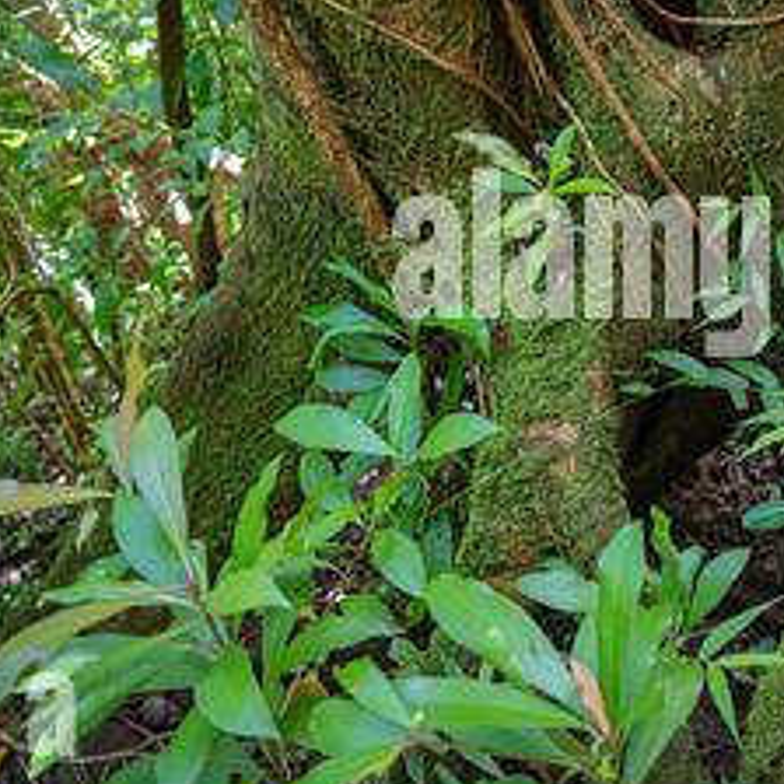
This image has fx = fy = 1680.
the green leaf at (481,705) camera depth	1.24 m
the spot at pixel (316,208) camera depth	2.08 m
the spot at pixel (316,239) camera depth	2.08 m
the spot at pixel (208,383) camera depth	2.11 m
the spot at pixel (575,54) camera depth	1.98 m
